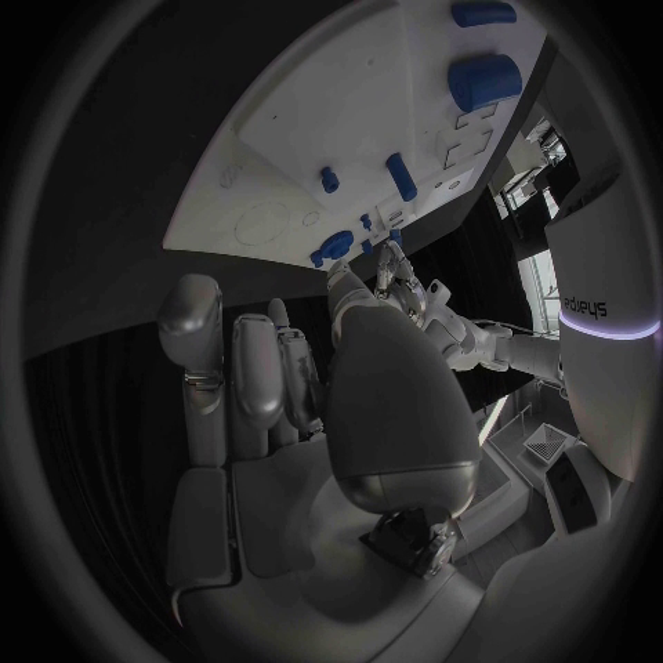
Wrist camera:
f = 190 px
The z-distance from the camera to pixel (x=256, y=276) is 11 inches.
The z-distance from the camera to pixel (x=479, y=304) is 48 inches.
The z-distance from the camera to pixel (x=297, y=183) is 5 inches.
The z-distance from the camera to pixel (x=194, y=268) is 7 inches.
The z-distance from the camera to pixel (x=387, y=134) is 4 inches.
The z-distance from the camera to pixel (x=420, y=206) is 11 inches.
